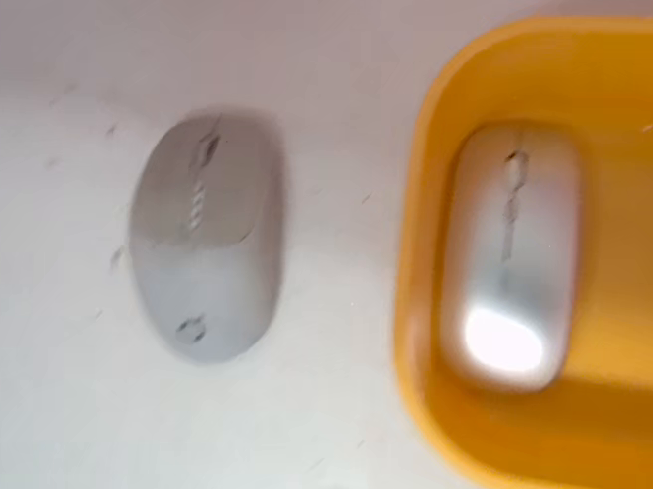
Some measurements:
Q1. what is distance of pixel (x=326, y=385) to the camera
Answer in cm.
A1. 31.2 cm

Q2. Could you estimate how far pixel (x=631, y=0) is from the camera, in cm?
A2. 30.7 cm

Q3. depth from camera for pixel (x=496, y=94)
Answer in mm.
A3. 283 mm

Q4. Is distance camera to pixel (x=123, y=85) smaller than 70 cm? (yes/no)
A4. yes

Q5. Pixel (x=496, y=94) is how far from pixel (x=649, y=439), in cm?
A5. 15.3 cm

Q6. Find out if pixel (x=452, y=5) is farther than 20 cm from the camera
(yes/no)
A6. yes

